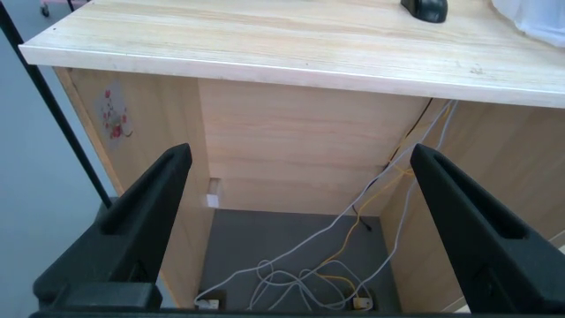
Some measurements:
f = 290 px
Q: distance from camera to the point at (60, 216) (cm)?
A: 109.5 centimetres
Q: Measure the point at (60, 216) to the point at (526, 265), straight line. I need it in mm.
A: 1360 millimetres
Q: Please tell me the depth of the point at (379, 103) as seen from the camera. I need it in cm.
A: 86.9 centimetres
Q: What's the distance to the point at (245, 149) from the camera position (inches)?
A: 39.6 inches
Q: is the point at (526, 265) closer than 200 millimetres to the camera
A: yes
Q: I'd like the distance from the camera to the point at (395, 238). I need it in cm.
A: 114.0 centimetres
